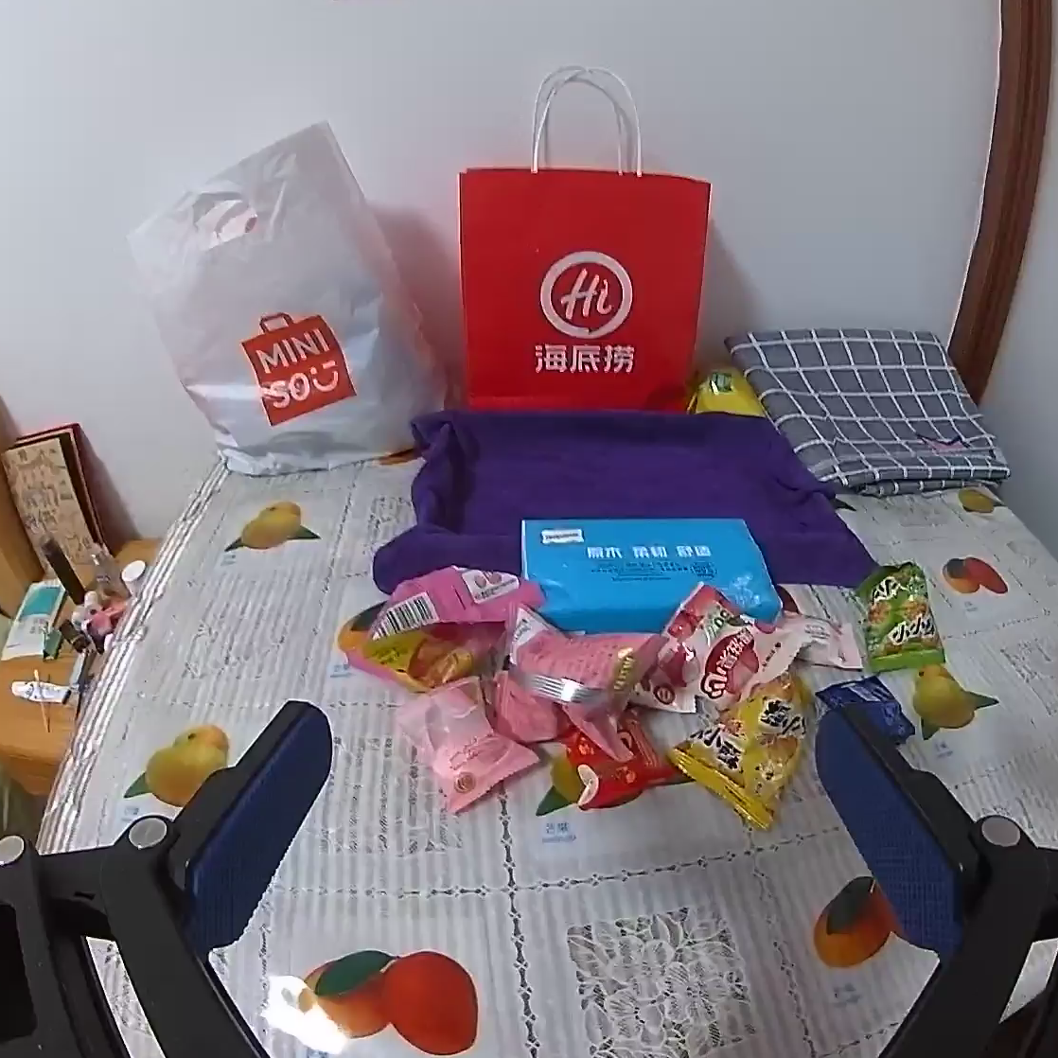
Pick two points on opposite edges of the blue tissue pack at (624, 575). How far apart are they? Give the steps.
Actual size: about 14.8 cm
Opposite edges: (526, 577), (768, 573)
Size in pixels = sqrt((768 - 526)^2 + (577 - 573)^2) = 242 px
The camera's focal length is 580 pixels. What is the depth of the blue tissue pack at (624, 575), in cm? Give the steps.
Depth = focal length * actual size / size in pixels = 580 * 14.8 / 242 = 35.5 cm
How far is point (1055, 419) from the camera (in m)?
0.562
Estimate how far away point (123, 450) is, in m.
0.616
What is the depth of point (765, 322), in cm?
65.1
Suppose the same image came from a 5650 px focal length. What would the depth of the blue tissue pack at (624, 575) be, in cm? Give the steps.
Depth = focal length * actual size / size in pixels = 5650 * 14.8 / 242 = 345.5 cm
